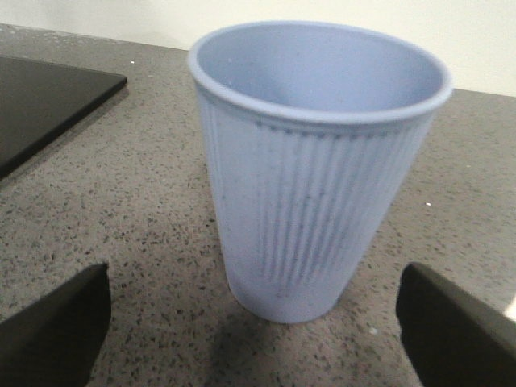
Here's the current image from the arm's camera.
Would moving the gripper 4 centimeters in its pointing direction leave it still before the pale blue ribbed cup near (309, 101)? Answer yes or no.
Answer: yes
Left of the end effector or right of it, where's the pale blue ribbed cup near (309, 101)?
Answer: right
